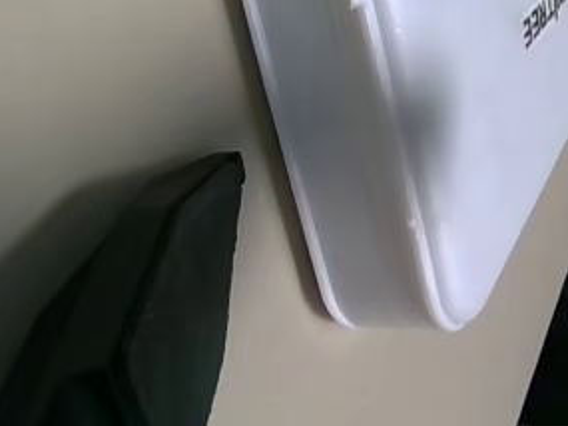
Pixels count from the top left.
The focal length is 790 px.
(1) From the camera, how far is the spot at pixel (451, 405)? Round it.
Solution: about 0.23 m
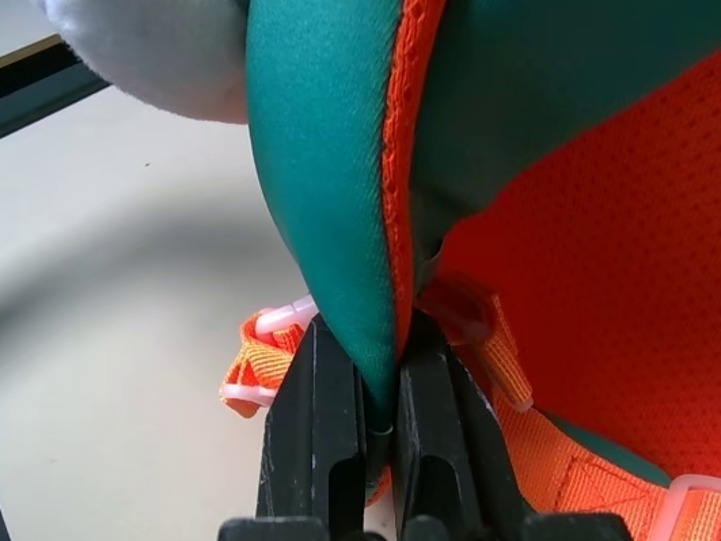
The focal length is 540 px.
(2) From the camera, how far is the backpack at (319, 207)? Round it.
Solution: about 0.09 m
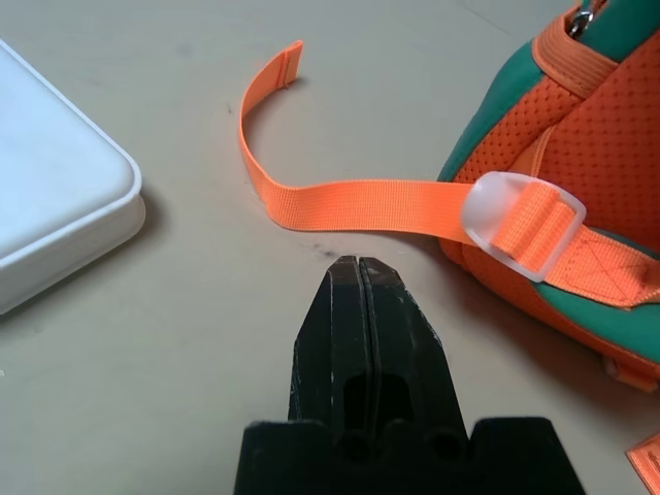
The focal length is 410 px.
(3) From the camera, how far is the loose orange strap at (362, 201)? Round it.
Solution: about 0.19 m
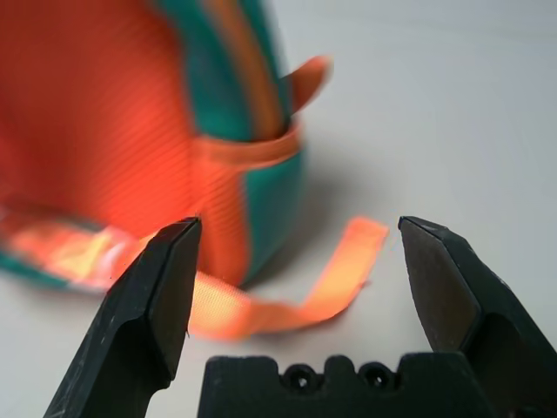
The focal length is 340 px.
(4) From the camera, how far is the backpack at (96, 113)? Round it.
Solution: about 0.18 m
